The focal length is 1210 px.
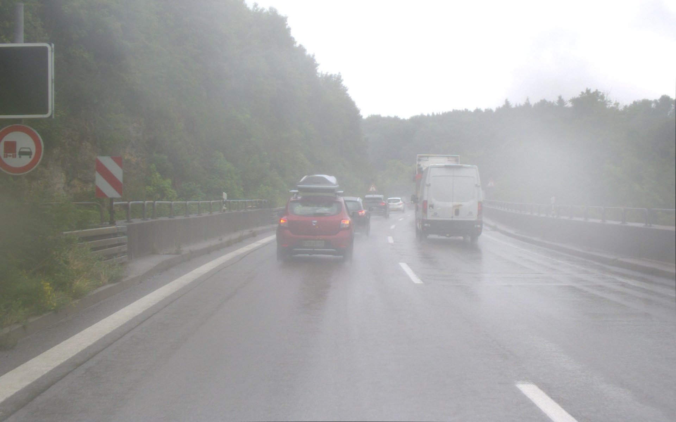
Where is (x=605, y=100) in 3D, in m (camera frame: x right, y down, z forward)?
(4.47, -1.75, 19.99)

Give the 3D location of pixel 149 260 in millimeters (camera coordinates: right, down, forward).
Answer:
(-2783, 799, 18033)

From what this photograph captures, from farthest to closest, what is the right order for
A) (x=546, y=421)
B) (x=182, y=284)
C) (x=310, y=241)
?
(x=310, y=241)
(x=182, y=284)
(x=546, y=421)

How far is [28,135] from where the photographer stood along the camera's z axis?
58.2 ft

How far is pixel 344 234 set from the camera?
25.9 metres

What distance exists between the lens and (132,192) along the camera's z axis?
2207cm

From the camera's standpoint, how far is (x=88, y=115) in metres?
17.8

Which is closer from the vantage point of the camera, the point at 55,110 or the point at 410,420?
the point at 410,420

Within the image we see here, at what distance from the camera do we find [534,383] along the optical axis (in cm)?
987

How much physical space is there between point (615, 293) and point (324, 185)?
316 inches

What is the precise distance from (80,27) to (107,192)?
195 inches

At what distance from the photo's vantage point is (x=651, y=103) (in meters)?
19.9

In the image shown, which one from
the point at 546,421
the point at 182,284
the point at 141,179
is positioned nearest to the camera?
the point at 546,421

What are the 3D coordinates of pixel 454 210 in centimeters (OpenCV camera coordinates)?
(374, 13, 3800)

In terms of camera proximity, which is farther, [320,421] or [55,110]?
[55,110]

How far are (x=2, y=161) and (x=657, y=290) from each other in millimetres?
10590

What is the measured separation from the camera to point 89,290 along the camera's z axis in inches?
612

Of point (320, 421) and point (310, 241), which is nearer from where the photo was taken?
point (320, 421)

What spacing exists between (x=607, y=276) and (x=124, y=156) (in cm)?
887

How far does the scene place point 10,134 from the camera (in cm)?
1775

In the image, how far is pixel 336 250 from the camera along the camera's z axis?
2597 centimetres

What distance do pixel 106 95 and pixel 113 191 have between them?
4469 mm

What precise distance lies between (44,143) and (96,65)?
1.37 m
